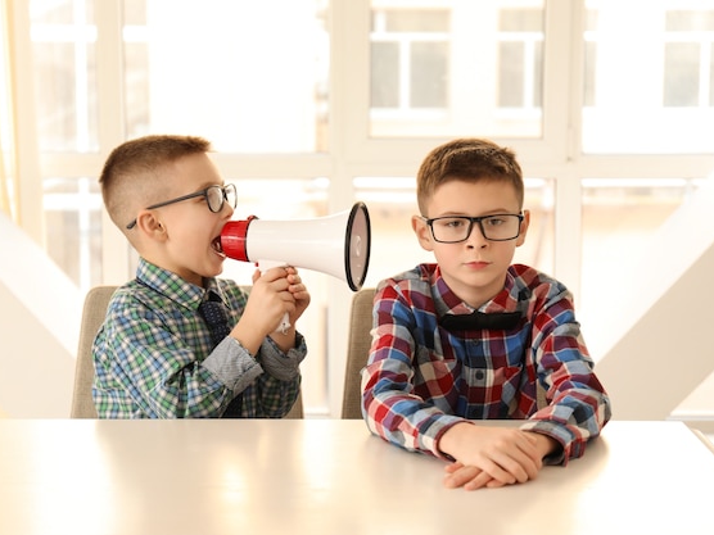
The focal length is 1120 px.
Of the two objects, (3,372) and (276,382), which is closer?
(276,382)

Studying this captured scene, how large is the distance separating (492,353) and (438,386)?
116mm

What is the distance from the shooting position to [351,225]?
1.93 metres

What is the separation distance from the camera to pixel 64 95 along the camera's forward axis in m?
3.91

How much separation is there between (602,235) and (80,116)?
6.28 ft

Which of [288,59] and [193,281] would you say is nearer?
[193,281]

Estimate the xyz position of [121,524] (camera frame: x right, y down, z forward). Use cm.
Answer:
(-28, 31, 135)

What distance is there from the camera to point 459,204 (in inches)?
79.8

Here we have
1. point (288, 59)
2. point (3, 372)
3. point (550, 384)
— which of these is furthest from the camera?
point (288, 59)

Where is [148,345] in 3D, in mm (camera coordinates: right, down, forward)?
(-379, 142, 2032)

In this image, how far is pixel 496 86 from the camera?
3.87 meters

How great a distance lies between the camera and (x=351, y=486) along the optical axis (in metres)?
1.49

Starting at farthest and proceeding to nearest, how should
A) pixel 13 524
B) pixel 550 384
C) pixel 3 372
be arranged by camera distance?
pixel 3 372
pixel 550 384
pixel 13 524

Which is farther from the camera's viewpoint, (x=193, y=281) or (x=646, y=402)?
(x=646, y=402)

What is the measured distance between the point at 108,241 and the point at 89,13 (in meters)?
0.79

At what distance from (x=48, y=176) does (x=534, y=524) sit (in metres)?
2.85

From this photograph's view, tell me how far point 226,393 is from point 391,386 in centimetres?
33

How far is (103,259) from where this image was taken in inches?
155

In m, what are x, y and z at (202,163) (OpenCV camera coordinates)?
(-0.31, -0.21, 2.24)

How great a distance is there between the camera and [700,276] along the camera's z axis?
328 cm

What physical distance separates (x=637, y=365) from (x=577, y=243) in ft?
2.12

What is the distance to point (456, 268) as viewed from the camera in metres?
2.03

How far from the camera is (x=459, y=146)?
2.14 metres
